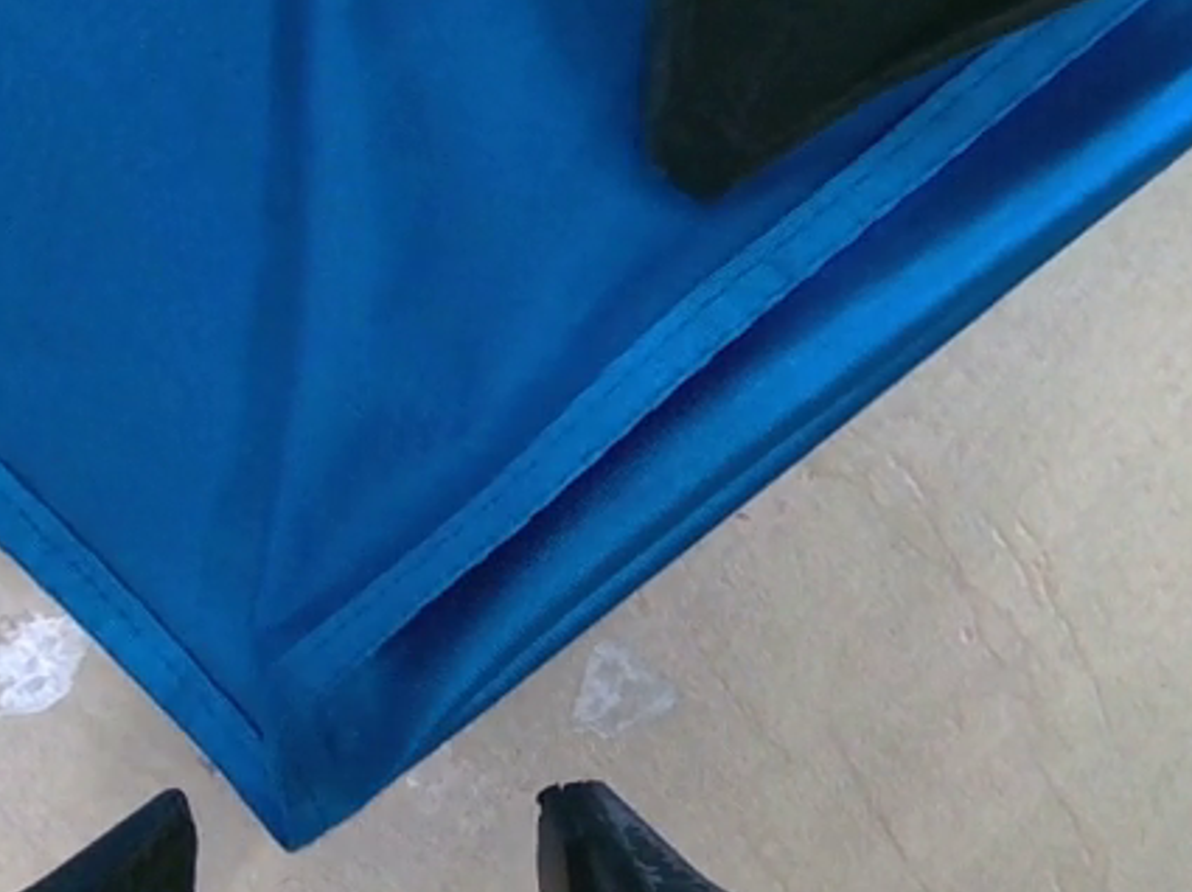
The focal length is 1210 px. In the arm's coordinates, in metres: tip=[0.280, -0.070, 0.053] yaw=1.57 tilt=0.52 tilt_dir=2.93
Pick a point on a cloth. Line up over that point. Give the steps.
Cloth: pixel (197, 211)
Spot straight below the gripper: (369, 697)
Error right in the picture ~ -0.021 m
Error up in the picture ~ 0.070 m
Picture right, in the arm's axes = (cos(yaw), sin(yaw)) = (cos(1.57), sin(1.57)) = (0.001, 1.000)
Picture up, in the arm's axes = (-sin(yaw), cos(yaw)) = (-1.000, 0.001)
Move = error right * picture right + error up * picture up = -0.021 * (0.001, 1.000) + 0.070 * (-1.000, 0.001) = (-0.070, -0.021) m
New position = tip + move = (0.280, -0.070) + (-0.070, -0.021) = (0.210, -0.091) m
Distance to move = sqrt((-0.070)**2 + (-0.021)**2) = 0.073 m
Lined up already (within 0.02 m)? 0.073 >= 0.02, so no
